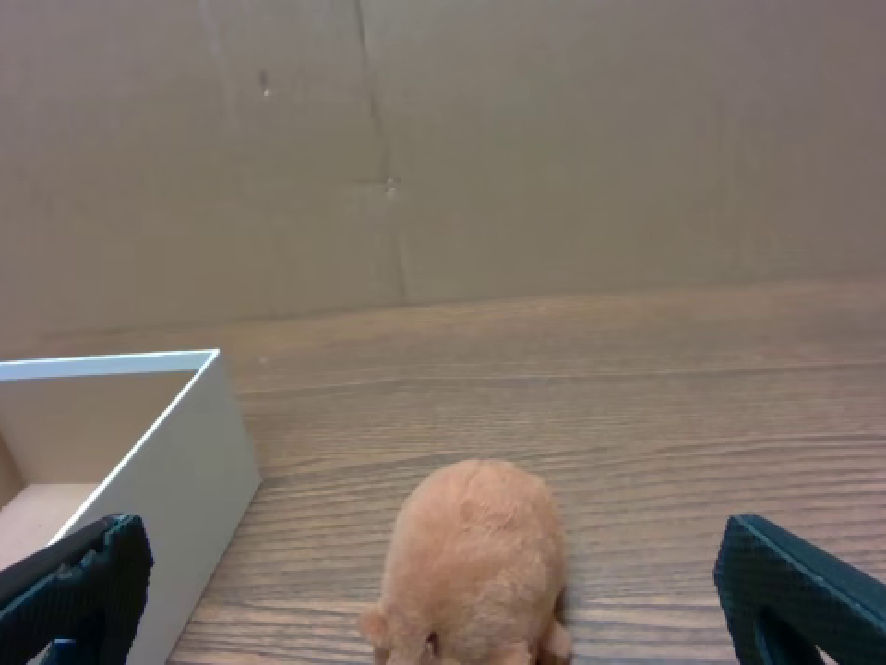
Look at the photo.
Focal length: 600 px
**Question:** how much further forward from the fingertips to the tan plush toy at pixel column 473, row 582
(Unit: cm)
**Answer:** 9.0

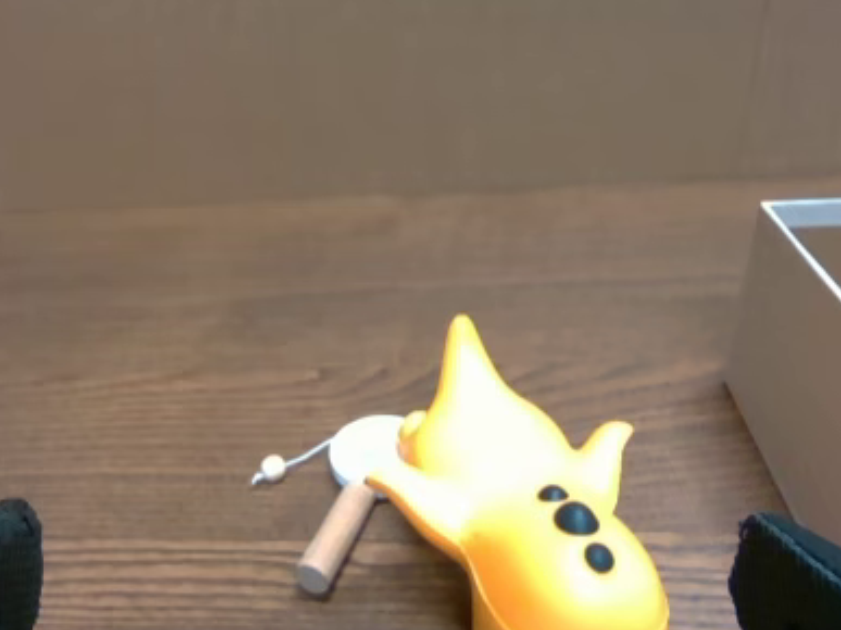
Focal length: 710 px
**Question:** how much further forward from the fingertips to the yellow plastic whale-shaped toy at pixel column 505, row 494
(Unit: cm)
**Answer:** 11.6

